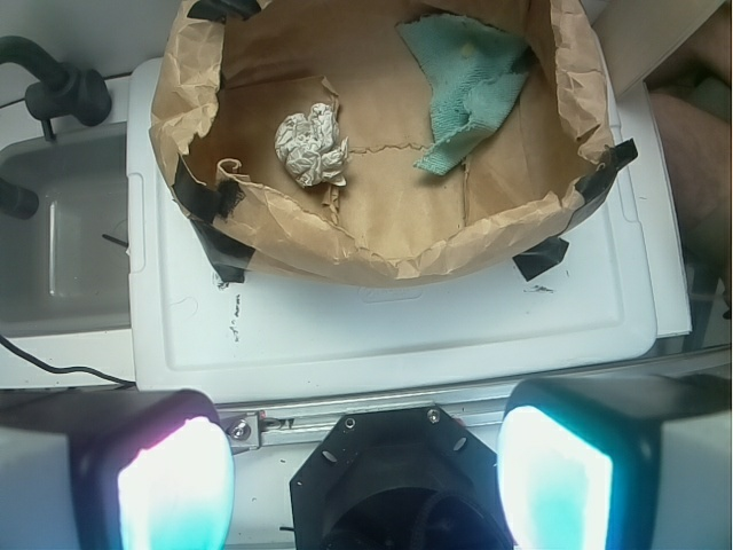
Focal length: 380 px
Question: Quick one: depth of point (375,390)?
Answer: 287 mm.

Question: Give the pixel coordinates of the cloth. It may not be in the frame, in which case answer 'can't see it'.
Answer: (469,86)

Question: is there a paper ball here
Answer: Yep.

